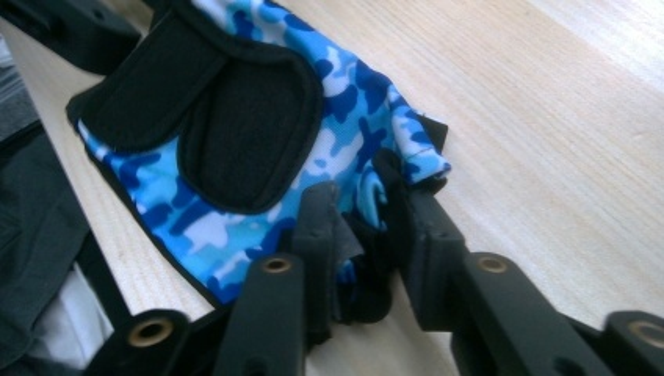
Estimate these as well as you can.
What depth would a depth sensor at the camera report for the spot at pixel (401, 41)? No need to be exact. About 14cm
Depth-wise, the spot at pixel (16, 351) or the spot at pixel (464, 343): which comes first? The spot at pixel (464, 343)
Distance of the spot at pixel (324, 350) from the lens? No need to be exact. About 10cm
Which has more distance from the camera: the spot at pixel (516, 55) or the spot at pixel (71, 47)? The spot at pixel (516, 55)
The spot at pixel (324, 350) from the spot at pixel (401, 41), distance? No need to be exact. About 12cm
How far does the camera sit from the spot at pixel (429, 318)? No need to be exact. About 7cm
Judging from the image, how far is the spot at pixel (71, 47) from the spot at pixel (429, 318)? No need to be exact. About 13cm
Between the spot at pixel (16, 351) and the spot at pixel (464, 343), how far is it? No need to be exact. About 26cm
